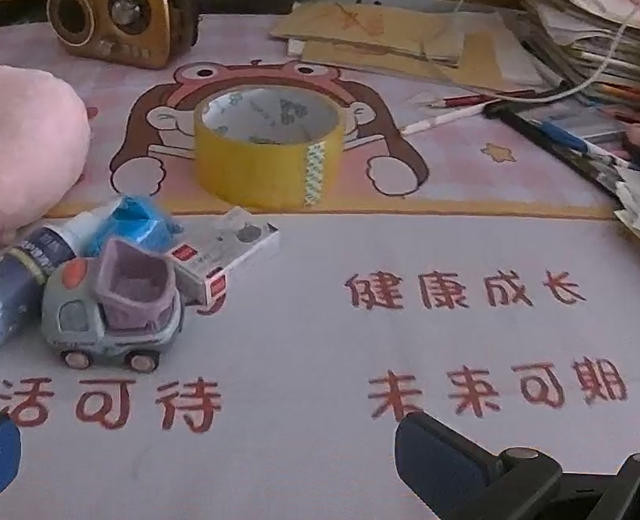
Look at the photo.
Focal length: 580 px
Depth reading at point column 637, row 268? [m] Measured from the camera, point column 637, row 268 is 0.327 meters away.
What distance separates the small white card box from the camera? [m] The photo places the small white card box at a depth of 0.279 meters.
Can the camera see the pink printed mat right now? Yes.
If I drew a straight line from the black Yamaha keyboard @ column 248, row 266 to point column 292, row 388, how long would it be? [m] I can't spot any black Yamaha keyboard.
